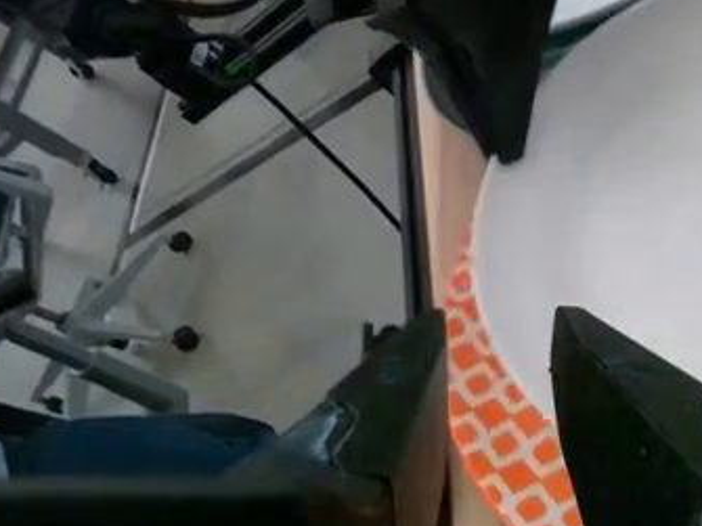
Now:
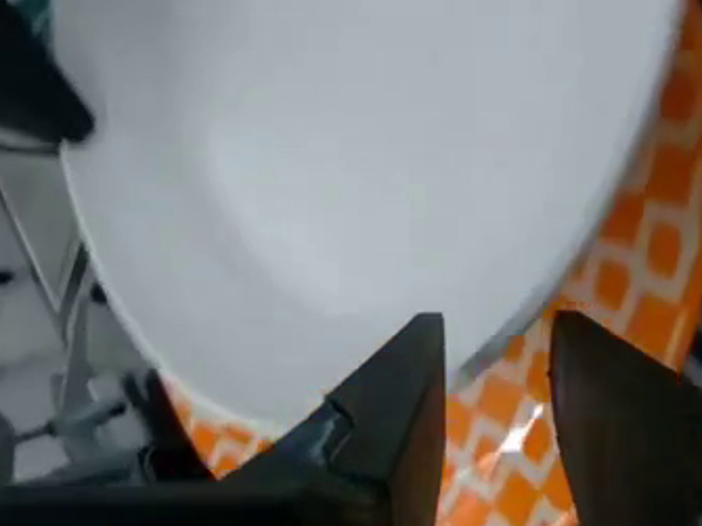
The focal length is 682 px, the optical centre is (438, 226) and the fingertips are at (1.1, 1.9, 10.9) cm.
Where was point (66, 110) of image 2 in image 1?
[513, 138]
